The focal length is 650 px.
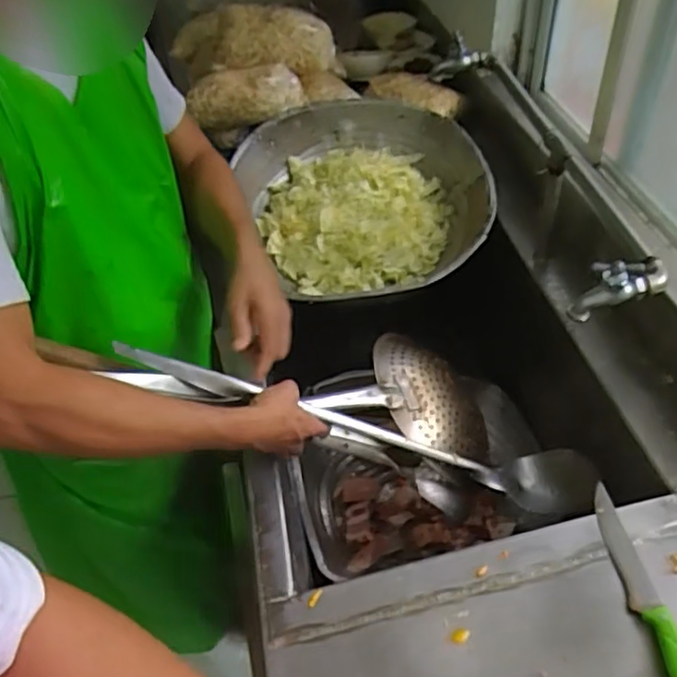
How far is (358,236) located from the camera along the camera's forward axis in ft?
4.05

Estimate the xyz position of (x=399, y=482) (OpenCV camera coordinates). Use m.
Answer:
(0.119, 0.277, 1.225)

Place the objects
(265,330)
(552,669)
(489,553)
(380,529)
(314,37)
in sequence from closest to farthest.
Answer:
1. (552,669)
2. (489,553)
3. (265,330)
4. (380,529)
5. (314,37)

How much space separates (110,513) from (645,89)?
1.07 m

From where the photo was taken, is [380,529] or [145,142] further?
[380,529]

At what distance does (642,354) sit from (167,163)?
68.4 centimetres

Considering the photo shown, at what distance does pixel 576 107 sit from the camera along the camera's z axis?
47.79 inches

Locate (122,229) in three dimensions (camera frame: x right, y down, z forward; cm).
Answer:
(-24.5, -12.4, 77.0)

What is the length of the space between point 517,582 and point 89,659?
0.46 metres

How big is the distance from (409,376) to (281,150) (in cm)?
63.0

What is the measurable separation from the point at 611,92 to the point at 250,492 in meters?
0.92

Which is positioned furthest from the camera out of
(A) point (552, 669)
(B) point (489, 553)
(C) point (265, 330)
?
(C) point (265, 330)

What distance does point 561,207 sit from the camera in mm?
989

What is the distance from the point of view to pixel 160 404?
666 millimetres

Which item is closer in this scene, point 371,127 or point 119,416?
point 119,416

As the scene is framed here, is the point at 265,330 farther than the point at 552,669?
Yes

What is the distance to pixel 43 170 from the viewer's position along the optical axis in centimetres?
65.4

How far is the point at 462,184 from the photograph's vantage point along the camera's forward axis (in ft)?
4.24

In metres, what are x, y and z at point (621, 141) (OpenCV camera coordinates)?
(0.505, -0.351, 1.138)

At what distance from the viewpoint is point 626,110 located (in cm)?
110.3

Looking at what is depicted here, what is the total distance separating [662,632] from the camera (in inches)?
23.82

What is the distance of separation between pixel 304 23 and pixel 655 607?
1.15 m

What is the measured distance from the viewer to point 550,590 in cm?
67.3
